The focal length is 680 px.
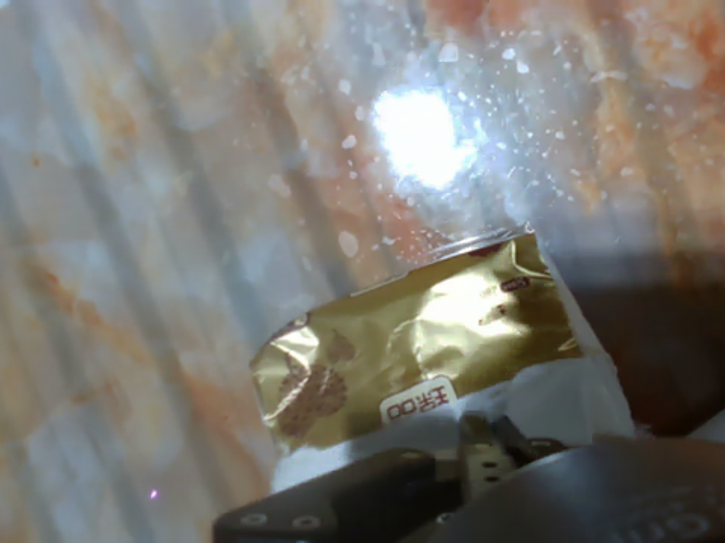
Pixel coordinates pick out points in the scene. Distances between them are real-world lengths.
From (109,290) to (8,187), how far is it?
2.61 inches

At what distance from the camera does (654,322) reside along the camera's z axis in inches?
10.89

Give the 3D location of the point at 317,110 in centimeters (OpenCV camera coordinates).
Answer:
(-1.9, -6.8, 28.9)

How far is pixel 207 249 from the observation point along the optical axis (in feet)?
0.997

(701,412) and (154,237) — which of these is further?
(154,237)

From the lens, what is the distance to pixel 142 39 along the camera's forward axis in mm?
299

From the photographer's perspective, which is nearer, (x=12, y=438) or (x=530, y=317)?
(x=530, y=317)

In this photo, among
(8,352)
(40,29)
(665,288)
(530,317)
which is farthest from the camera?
(8,352)

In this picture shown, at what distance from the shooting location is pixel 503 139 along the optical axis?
27.8 centimetres

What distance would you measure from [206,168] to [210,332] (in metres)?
0.073

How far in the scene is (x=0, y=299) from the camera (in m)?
0.323

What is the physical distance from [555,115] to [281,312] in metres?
0.142

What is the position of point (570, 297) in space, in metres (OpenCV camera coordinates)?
(0.072, 0.009, 0.236)

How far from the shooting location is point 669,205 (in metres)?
0.270

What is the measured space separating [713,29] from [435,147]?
11.3 centimetres

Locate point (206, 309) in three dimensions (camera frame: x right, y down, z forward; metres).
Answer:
(-0.070, 0.017, 0.307)

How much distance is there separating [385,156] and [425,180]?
0.064 ft

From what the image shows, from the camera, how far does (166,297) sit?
310mm

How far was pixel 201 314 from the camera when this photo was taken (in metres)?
0.308

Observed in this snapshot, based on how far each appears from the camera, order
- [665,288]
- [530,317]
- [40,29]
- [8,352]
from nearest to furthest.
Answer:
[530,317]
[665,288]
[40,29]
[8,352]

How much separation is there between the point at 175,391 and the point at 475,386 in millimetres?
151

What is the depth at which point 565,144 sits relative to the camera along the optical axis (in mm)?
274
